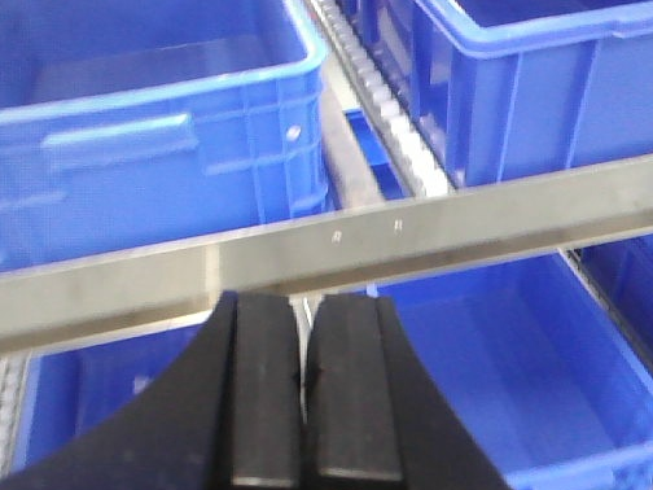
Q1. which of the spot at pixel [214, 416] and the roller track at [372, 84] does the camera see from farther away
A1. the roller track at [372, 84]

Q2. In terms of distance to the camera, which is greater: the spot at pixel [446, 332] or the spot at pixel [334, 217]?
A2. the spot at pixel [446, 332]

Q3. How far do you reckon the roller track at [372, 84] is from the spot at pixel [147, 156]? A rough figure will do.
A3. 331mm

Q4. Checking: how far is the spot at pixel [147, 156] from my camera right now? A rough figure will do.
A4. 482mm

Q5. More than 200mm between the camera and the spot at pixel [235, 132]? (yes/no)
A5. yes

